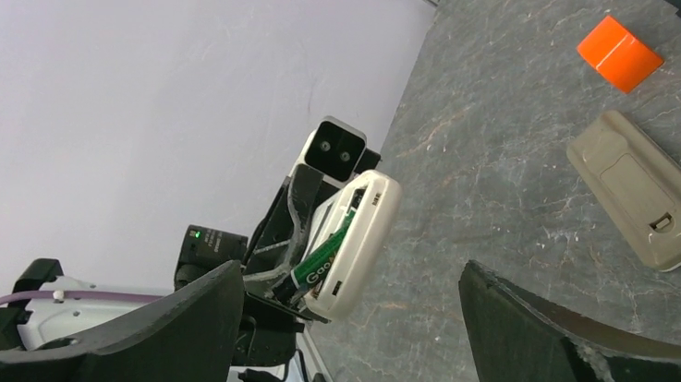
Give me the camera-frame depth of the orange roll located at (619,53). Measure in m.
Its depth is about 0.298m.
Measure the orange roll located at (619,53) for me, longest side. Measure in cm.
5.5cm.
